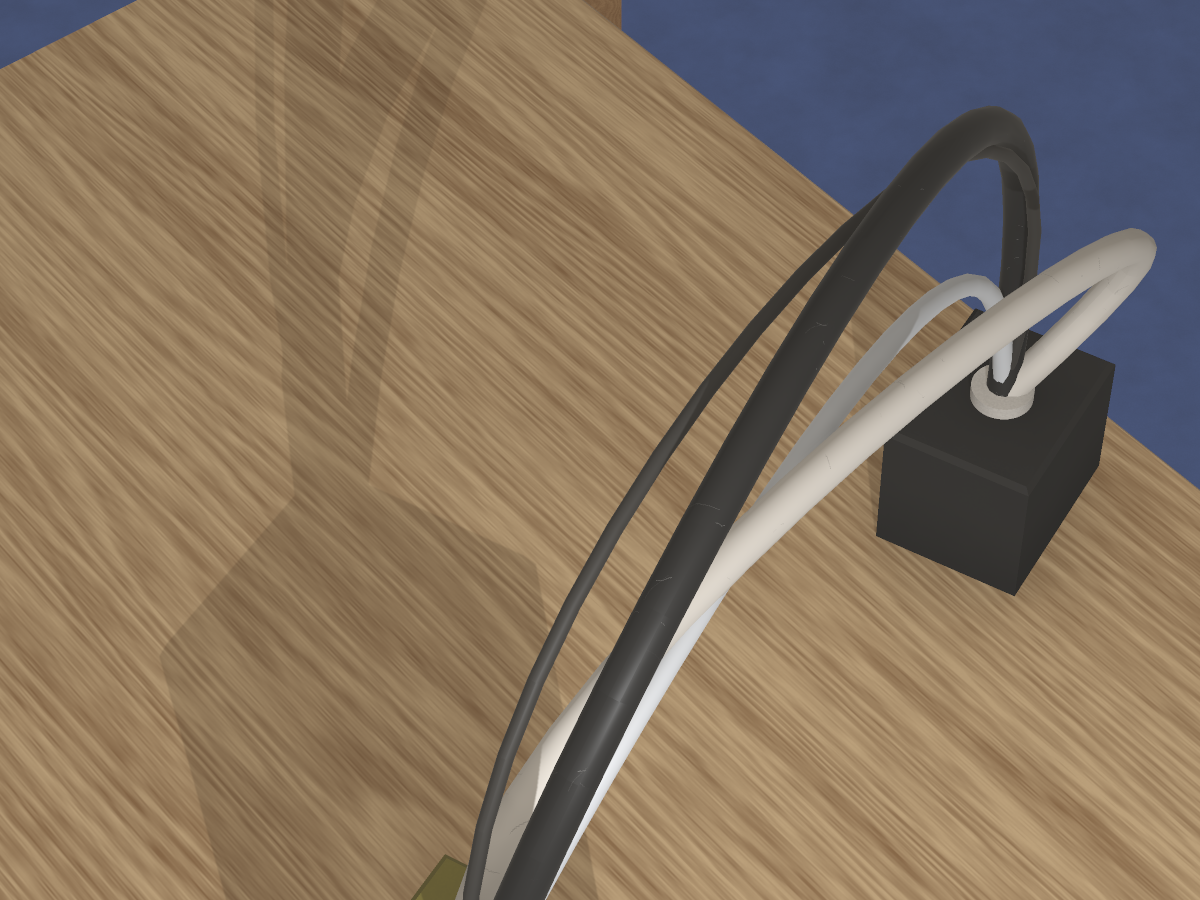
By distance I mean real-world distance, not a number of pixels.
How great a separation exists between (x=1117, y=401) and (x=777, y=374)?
132.5 centimetres

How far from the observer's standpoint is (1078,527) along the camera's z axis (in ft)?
3.673

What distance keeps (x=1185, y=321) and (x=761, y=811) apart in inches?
44.67

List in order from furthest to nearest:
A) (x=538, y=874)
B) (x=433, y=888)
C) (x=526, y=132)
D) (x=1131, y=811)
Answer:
(x=526, y=132), (x=1131, y=811), (x=433, y=888), (x=538, y=874)

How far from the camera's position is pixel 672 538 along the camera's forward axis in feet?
2.443

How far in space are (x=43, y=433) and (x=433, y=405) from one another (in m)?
0.146

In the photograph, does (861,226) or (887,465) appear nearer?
(861,226)

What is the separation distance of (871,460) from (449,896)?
0.341 m

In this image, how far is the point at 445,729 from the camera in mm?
1063

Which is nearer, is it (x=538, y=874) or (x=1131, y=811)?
(x=538, y=874)

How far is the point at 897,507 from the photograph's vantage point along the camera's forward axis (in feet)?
3.601

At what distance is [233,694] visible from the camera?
1074 millimetres

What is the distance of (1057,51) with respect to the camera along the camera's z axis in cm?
228.3

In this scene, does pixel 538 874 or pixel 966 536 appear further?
pixel 966 536

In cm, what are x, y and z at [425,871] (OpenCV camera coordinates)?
(-5.8, 14.0, 102.5)

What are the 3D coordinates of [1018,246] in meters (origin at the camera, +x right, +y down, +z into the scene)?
(0.139, -0.068, 1.027)

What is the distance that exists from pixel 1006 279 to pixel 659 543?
0.541 ft

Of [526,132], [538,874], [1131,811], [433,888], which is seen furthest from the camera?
[526,132]

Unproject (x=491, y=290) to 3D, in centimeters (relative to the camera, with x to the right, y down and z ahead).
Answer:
(-4.2, -6.2, 120.2)

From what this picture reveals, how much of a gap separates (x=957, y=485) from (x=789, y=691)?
0.092 m

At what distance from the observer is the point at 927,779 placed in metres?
1.047

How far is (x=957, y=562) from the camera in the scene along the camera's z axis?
110.0 cm

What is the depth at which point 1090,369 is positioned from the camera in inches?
42.95
